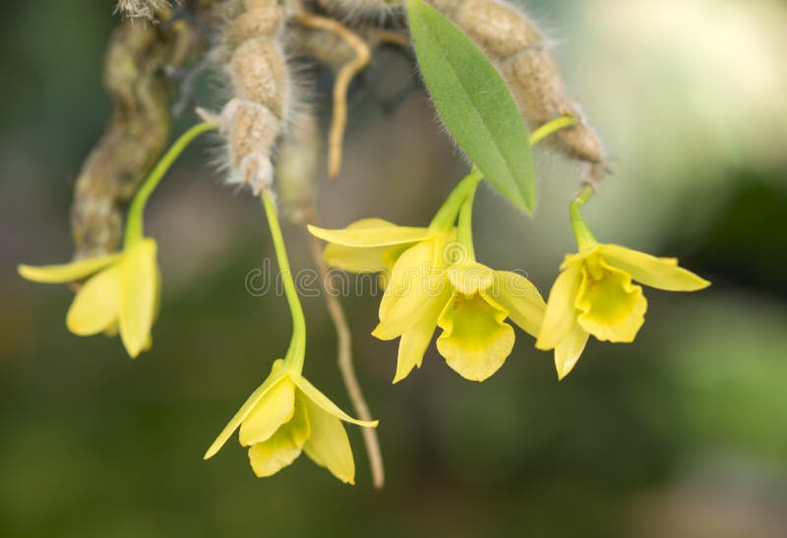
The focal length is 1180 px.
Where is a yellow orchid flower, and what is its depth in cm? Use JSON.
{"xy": [119, 272], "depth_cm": 31.1}
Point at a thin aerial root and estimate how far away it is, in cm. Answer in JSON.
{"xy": [347, 361], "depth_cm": 31.9}
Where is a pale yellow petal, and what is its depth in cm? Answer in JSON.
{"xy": [373, 235], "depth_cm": 26.7}
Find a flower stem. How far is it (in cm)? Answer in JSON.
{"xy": [289, 288], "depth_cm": 27.1}
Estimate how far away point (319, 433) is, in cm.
28.4
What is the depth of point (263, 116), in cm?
27.8
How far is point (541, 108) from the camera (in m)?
0.28
